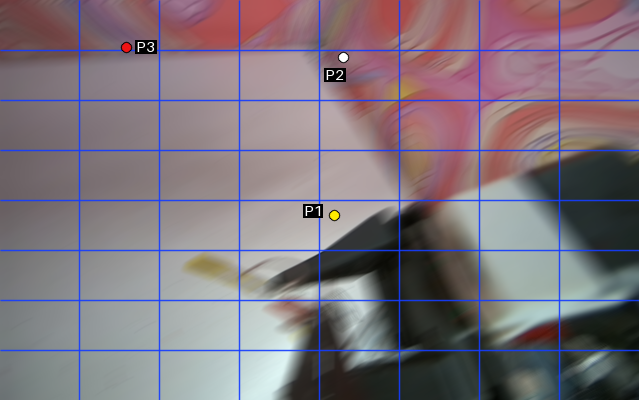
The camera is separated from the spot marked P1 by 0.560 m.
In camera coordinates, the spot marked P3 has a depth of 0.482 m.
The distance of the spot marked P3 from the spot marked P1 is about 0.576 m.
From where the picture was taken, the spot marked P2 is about 0.781 m away.
